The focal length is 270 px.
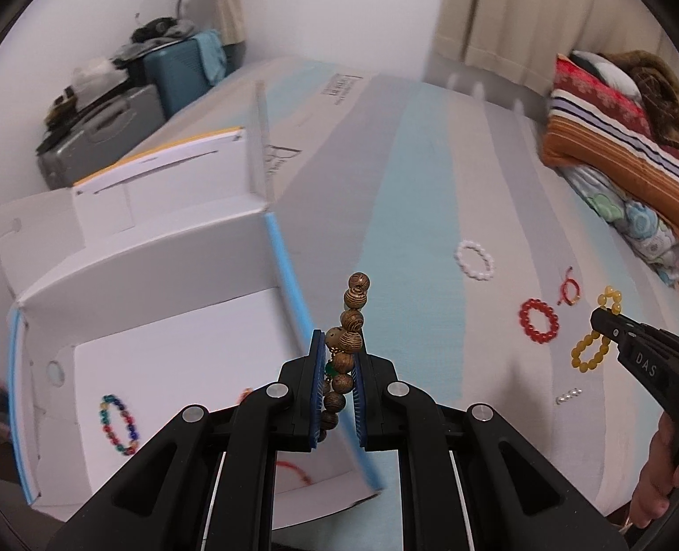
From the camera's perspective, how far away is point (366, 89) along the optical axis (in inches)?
30.51

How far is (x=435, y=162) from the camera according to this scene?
0.54 meters

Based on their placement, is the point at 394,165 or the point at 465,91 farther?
the point at 465,91

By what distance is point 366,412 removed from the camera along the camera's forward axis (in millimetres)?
71

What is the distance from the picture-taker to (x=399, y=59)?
0.84m

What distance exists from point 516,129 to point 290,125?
2.626ft

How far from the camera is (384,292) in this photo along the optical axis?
0.33m

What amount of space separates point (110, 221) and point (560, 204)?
1003 mm

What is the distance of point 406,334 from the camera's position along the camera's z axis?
0.976 feet

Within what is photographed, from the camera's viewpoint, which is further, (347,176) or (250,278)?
(347,176)

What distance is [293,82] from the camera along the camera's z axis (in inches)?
30.47

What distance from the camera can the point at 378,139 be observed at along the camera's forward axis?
583mm

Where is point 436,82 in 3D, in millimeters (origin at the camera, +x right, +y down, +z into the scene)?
(408, -806, 878)

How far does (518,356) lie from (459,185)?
36.1 cm

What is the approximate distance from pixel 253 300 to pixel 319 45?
3.725 feet

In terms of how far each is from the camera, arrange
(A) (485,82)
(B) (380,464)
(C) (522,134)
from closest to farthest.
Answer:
(B) (380,464)
(C) (522,134)
(A) (485,82)

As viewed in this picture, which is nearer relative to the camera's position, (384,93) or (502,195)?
(502,195)

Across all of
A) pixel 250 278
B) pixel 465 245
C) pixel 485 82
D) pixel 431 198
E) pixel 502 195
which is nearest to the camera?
pixel 250 278

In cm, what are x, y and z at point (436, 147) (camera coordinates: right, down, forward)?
(24.0, -31.7, 59.1)

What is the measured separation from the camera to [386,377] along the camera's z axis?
0.279 feet

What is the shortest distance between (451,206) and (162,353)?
49.9cm

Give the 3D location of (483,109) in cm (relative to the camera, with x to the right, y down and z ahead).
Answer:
(54.5, -62.4, 78.5)

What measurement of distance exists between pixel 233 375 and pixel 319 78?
38.65 inches
